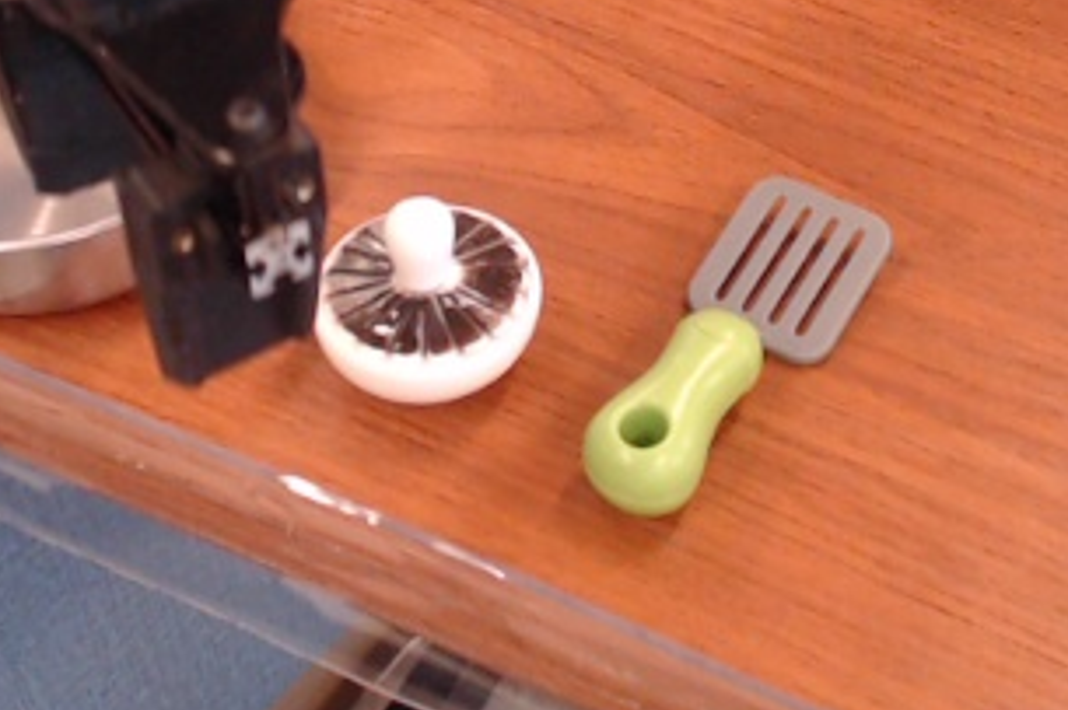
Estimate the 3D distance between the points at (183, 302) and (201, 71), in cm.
3.8
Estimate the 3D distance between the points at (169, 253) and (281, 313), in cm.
3.8
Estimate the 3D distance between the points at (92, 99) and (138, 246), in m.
0.059
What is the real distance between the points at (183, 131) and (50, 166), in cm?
7.5
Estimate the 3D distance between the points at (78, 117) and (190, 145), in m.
0.073
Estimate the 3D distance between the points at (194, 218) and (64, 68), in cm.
6.9
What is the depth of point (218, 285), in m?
0.335
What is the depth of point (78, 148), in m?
0.379
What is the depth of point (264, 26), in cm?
31.3
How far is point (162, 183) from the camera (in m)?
0.309
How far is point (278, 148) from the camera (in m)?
0.297
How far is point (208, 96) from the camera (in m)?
0.302
